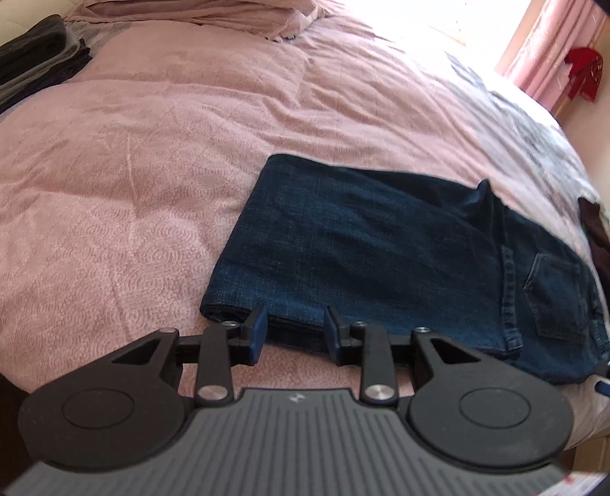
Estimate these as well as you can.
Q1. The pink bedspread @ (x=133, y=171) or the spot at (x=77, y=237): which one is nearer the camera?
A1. The spot at (x=77, y=237)

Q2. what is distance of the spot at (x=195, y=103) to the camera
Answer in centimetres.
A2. 34.7 cm

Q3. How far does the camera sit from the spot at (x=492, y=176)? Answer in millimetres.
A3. 436 mm

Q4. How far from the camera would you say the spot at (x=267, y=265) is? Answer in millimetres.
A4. 223 mm

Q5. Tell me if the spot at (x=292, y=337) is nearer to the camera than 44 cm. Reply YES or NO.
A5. YES

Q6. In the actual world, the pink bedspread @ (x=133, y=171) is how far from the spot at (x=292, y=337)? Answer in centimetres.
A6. 24.2 cm

